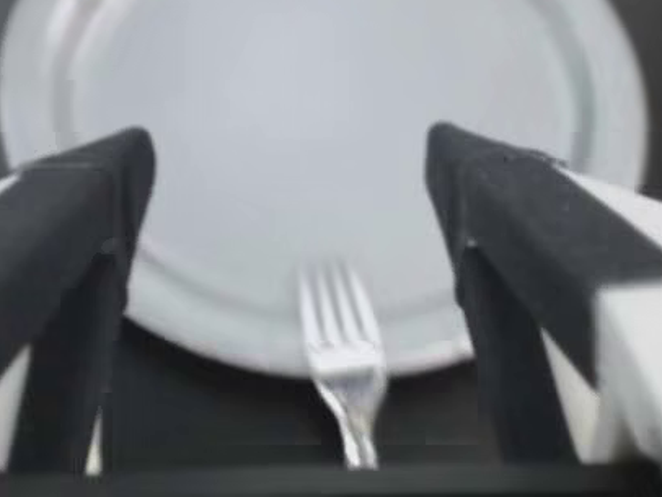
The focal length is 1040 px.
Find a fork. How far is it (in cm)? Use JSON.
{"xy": [338, 357], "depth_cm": 35.7}
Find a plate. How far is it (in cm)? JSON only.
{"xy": [317, 39], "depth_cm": 45.4}
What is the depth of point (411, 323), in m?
0.370
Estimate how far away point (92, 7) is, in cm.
45.6
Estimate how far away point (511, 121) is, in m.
0.431
